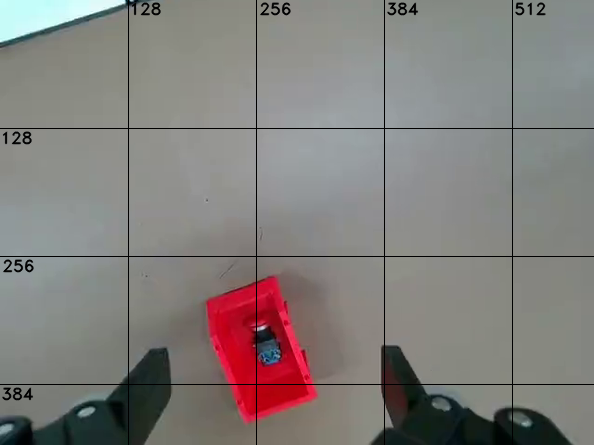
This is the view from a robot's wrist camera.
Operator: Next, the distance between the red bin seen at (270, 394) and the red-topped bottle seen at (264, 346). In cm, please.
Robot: about 8 cm
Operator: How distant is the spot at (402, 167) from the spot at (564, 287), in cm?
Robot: about 34 cm
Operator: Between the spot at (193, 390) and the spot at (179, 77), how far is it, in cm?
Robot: about 49 cm
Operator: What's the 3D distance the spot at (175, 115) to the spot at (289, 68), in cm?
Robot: about 18 cm
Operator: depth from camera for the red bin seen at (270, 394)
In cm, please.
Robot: about 57 cm
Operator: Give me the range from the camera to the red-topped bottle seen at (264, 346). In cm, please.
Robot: about 57 cm
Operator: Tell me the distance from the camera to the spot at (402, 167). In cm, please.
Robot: about 55 cm
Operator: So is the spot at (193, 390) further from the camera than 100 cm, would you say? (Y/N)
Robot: N
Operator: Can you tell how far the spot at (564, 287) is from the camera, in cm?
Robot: about 59 cm
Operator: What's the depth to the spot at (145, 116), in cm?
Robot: about 53 cm
